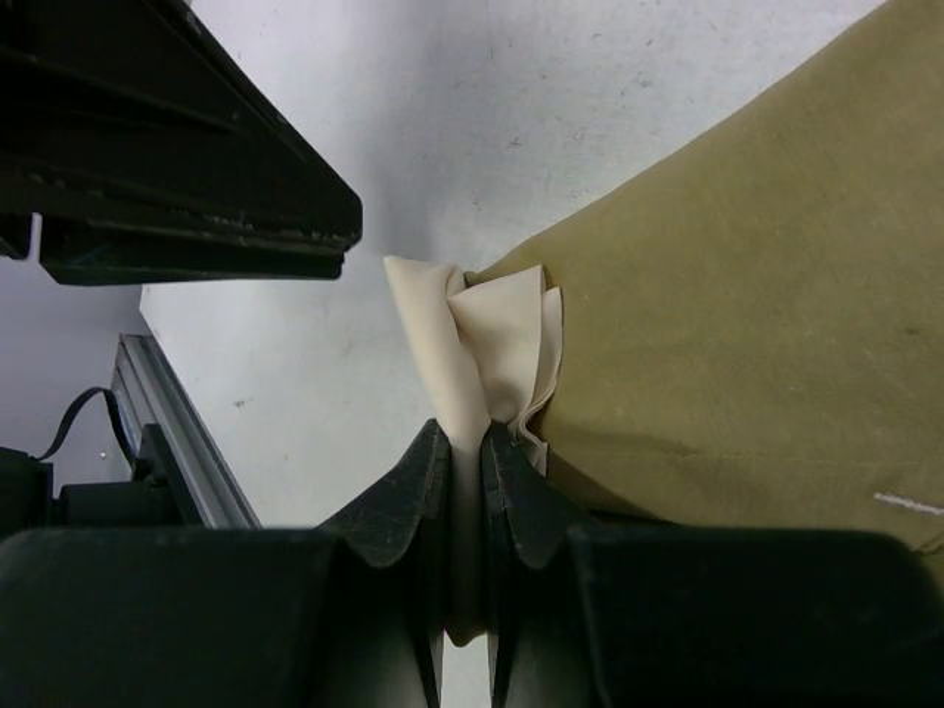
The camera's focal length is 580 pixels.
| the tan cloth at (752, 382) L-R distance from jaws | right by 6cm |
